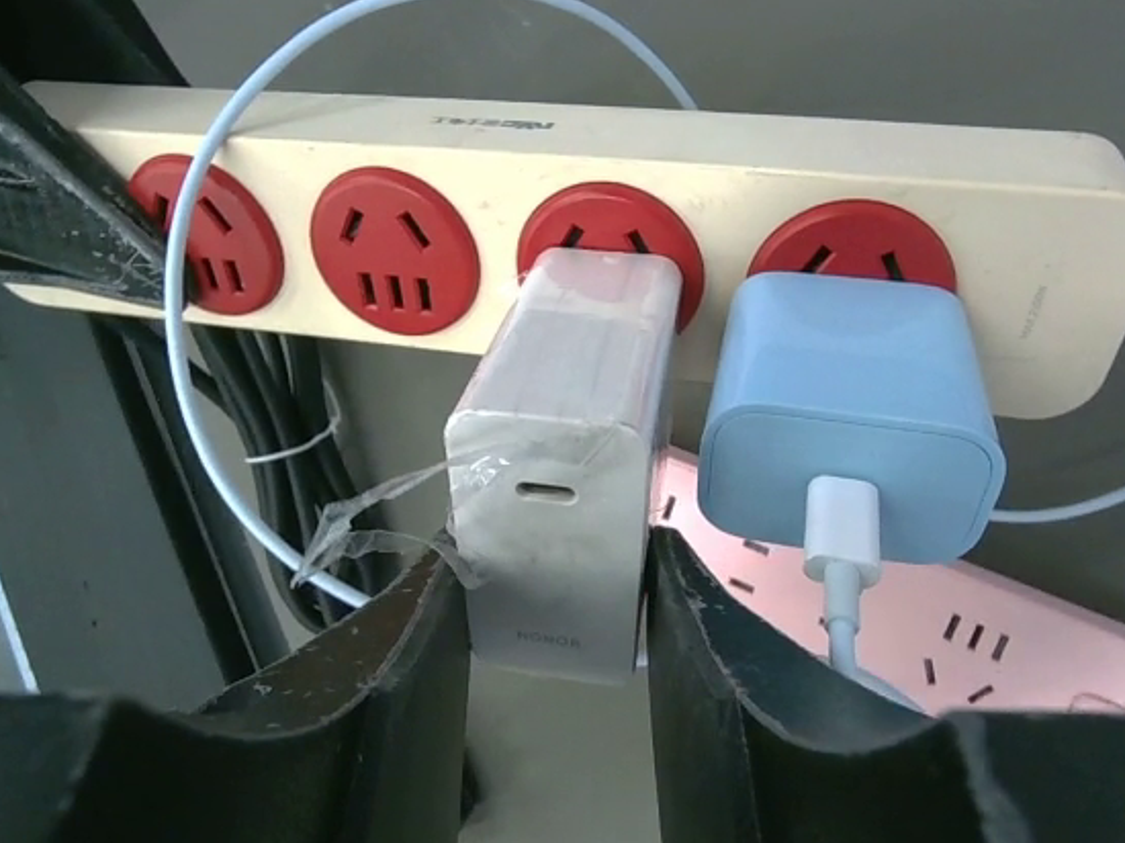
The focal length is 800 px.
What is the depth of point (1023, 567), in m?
0.24
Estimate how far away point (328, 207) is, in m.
0.16
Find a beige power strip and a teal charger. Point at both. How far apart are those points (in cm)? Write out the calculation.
Beige power strip: pixel (1044, 219), depth: about 12.9 cm
Teal charger: pixel (849, 377), depth: about 11.7 cm
Difference across the image: about 4.5 cm
Depth difference = 12.9 - 11.7 = 1.2 cm
Total distance = sqrt(difference across the image^2 + depth difference^2) = sqrt(4.5^2 + 1.2^2) = 4.7 cm
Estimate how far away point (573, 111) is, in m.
0.16
